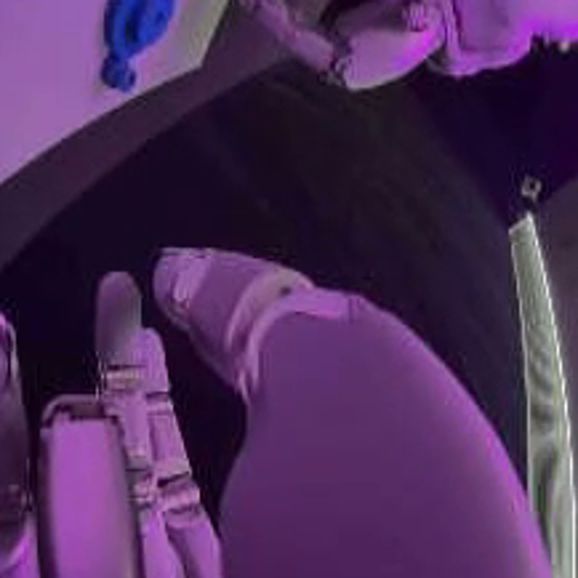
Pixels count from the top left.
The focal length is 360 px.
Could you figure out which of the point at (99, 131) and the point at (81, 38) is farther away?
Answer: Farther: the point at (99, 131)
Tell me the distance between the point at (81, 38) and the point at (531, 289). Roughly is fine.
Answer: approx 278 centimeters
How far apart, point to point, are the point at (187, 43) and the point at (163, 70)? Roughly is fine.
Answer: Somewhere around 3 centimeters.
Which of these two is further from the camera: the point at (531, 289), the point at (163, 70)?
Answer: The point at (531, 289) is more distant.
